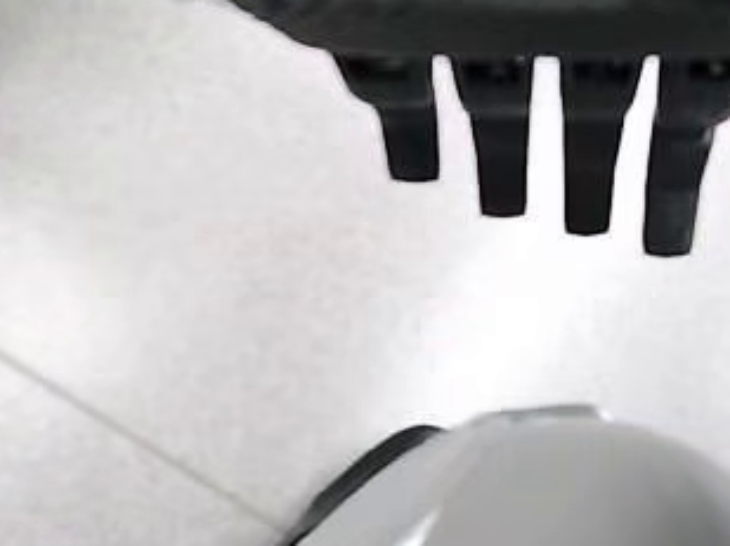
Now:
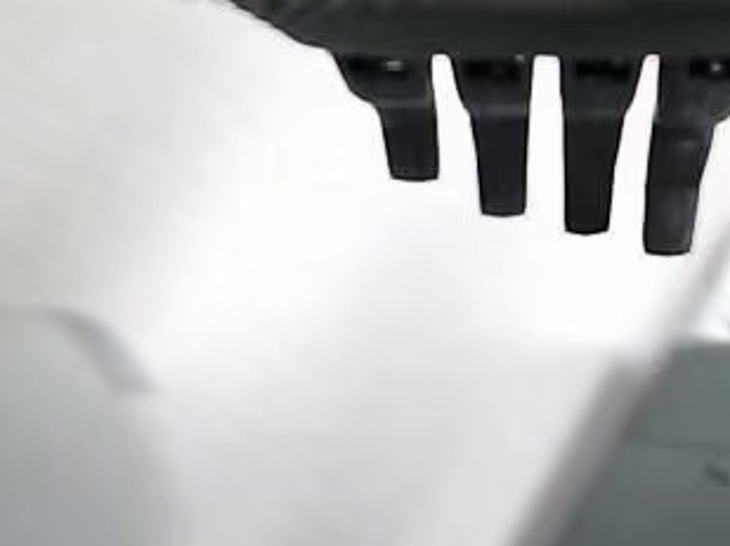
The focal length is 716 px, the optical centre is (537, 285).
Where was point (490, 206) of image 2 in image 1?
on the gripper
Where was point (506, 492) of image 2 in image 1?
out of view
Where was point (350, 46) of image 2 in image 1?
on the gripper
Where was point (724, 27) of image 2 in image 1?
on the gripper
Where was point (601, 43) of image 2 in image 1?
on the gripper
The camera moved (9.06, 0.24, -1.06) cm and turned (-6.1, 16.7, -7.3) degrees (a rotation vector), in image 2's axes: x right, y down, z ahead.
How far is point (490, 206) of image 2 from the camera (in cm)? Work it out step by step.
In image 1: it moves with the camera, so can't triangulate
Estimated depth ≈ 14.0 cm
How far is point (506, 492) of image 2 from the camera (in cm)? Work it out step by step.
In image 1: out of view, so can't triangulate
Estimated depth ≈ 61.6 cm
